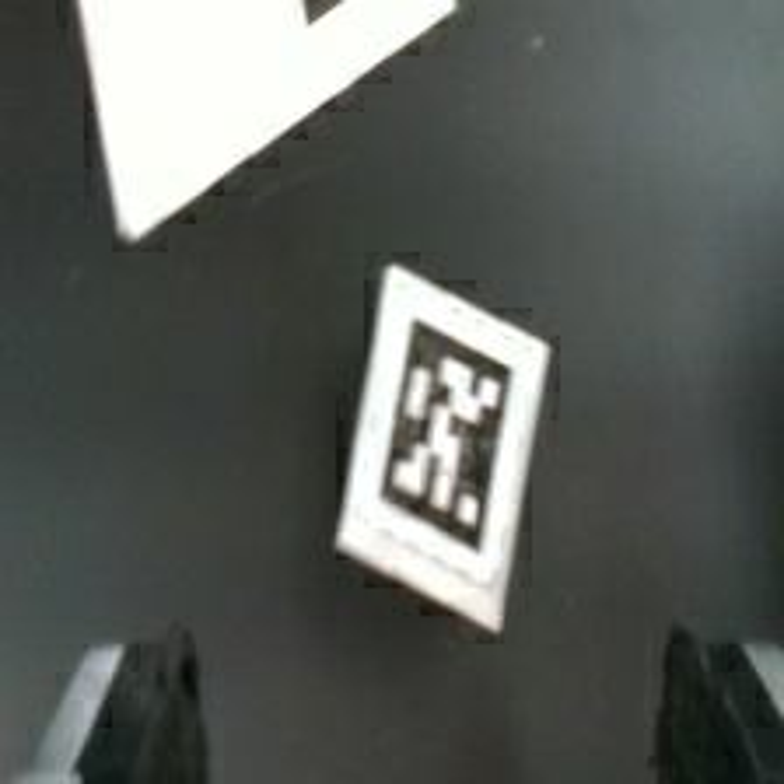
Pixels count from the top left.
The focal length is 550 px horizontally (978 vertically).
(1) Scanning sideways across the image, starting from which edge, right or left, would the tagged white cube seen at 187,92 turn up sooner?
Solution: left
(2) If the small tagged block seen at 453,390 were turned to face the tagged white cube seen at 187,92, would it be facing to the left or right in the photo?
Solution: left
